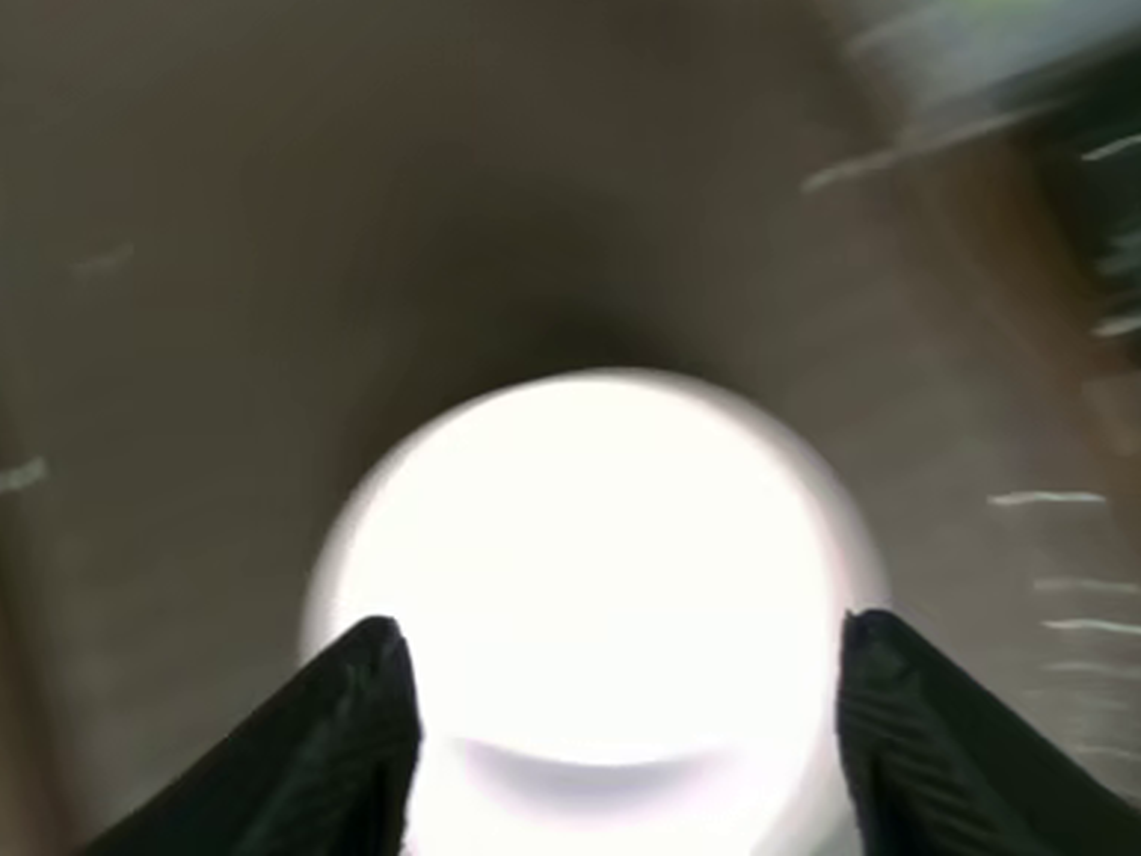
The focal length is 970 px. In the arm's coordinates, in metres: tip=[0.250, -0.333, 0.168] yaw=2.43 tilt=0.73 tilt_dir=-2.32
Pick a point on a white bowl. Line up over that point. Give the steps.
White bowl: pixel (594, 564)
Going straight down, the gripper lands at: (586, 621)
Gap right in the picture ≈ 0.002 m
Gap up in the picture ≈ 0.015 m
Picture right, in the arm's axes = (cos(yaw), sin(yaw)) = (cos(2.43), sin(2.43)) = (-0.757, 0.653)
Picture up, in the arm's axes = (-sin(yaw), cos(yaw)) = (-0.653, -0.757)
Move = gap right × picture right + gap up × picture up = 0.002 × (-0.757, 0.653) + 0.015 × (-0.653, -0.757) = (-0.011, -0.010) m
Goal = tip + move = (0.250, -0.333) + (-0.011, -0.010) = (0.239, -0.343) m
Distance to move = √((-0.011)² + (-0.010)²) = 0.015 m
Lined up to begin with (within 0.02 m)? 0.015 < 0.02, so yes
